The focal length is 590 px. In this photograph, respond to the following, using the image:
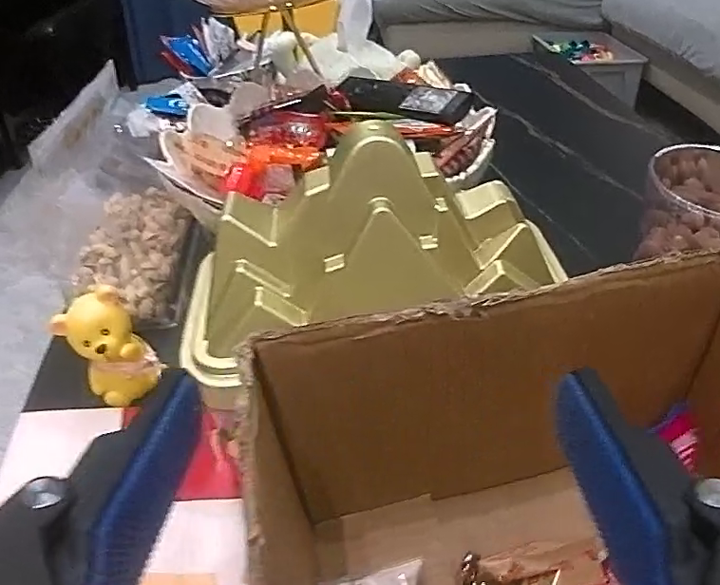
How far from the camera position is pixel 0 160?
1.776 metres

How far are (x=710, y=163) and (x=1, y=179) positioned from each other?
6.899 feet

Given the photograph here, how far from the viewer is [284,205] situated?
0.292 metres

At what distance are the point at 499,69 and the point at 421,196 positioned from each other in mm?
739

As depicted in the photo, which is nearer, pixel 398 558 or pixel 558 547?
pixel 558 547

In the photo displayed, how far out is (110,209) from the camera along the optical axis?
0.428 m

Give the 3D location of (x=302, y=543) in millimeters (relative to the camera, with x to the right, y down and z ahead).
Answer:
(-27, 116, 251)

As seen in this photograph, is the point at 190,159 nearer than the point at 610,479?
No

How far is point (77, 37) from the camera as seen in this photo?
1761 millimetres

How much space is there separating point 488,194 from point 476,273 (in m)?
0.046

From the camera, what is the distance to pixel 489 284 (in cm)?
27.2

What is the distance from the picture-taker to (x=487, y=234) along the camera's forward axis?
28.6 centimetres

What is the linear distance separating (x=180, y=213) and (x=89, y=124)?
137mm

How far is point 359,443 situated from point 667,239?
216mm

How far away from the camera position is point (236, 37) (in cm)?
85.6

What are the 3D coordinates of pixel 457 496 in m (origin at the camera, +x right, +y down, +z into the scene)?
(0.054, 0.117, 0.316)

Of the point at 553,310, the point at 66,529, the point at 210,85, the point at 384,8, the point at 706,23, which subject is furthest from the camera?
the point at 384,8

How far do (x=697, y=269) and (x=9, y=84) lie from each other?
2.015 m

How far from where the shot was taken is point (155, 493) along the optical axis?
0.089m

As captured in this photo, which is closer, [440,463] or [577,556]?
[577,556]

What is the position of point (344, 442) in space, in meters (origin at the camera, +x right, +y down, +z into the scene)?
(-0.007, 0.070, 0.265)

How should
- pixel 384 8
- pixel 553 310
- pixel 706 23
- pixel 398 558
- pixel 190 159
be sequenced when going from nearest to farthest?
pixel 553 310 → pixel 398 558 → pixel 190 159 → pixel 706 23 → pixel 384 8

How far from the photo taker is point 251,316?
0.274 metres
